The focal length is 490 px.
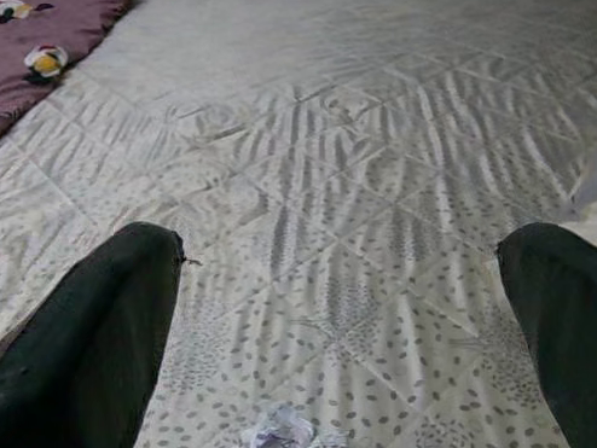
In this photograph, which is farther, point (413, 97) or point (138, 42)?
point (138, 42)

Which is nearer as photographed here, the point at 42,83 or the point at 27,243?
the point at 27,243

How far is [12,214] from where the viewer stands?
0.636m

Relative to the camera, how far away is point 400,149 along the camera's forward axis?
67.6 centimetres

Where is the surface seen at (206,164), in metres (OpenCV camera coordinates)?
(-0.128, -0.081, 0.680)

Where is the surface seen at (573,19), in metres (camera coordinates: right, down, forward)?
(0.537, -0.399, 0.940)

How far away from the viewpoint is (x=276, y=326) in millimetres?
473

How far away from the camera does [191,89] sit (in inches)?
33.14

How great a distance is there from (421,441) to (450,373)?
0.217ft

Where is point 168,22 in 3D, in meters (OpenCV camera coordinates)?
(-0.287, -0.445, 1.078)

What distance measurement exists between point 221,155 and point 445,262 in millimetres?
345

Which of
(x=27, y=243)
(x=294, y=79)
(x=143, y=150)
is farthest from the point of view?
(x=294, y=79)

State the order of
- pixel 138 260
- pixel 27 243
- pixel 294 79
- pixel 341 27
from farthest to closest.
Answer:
pixel 341 27
pixel 294 79
pixel 27 243
pixel 138 260

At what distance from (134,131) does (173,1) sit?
570 millimetres

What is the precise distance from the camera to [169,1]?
1175 millimetres

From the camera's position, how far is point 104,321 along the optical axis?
6.8 cm

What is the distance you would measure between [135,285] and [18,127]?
85.4 cm

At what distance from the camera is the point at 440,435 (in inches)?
15.19

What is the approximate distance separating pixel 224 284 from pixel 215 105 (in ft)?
1.258

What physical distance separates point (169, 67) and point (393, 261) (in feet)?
2.019

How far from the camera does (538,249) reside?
0.295 feet

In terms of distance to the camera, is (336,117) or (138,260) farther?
(336,117)

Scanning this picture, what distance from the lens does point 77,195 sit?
0.655 m
